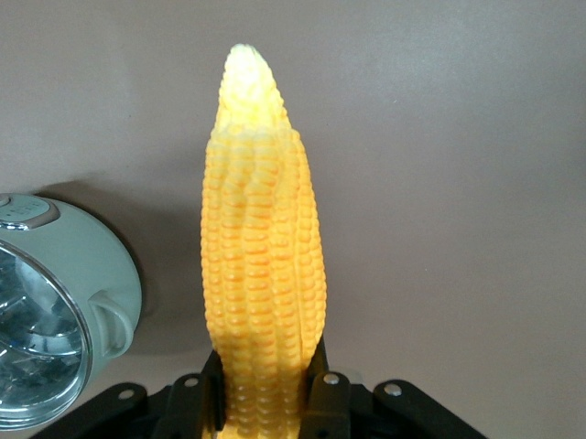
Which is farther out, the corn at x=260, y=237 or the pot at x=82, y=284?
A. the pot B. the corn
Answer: A
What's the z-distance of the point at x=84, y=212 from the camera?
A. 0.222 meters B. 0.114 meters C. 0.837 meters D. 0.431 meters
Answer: D
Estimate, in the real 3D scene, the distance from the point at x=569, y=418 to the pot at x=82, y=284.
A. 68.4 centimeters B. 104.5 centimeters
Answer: A
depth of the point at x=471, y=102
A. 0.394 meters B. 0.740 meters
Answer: A
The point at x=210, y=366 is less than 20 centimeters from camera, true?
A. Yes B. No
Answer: A
